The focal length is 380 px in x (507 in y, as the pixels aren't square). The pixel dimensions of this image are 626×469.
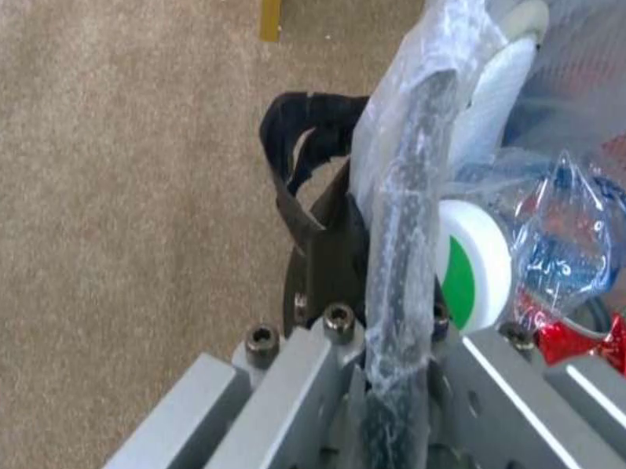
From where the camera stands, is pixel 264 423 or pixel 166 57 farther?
pixel 166 57

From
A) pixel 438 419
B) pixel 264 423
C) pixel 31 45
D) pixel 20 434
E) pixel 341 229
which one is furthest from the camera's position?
pixel 31 45

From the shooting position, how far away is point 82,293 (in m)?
0.399

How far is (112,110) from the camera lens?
0.467m

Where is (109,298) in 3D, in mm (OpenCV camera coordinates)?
(-211, 50, 402)

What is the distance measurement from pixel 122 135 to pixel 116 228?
92mm

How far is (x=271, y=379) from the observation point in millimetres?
81

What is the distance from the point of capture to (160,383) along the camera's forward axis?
38.5 cm

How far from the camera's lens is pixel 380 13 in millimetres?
585

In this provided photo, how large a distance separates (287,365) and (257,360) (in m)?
0.014

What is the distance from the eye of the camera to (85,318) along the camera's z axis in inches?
15.44

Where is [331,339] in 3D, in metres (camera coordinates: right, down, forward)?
(0.005, 0.021, 0.103)

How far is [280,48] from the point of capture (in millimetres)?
535

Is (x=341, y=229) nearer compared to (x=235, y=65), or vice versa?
(x=341, y=229)

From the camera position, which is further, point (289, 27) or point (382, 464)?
point (289, 27)

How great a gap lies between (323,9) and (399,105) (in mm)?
505

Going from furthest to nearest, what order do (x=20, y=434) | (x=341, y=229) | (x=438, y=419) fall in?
1. (x=20, y=434)
2. (x=341, y=229)
3. (x=438, y=419)

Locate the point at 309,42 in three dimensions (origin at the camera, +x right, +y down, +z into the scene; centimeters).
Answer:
(-0.5, -20.7, 54.7)

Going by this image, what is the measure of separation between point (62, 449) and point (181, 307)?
0.139 metres

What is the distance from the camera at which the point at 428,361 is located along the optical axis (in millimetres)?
98

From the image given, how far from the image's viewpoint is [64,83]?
18.45 inches

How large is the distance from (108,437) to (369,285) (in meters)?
0.359

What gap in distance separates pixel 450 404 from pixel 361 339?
0.082ft
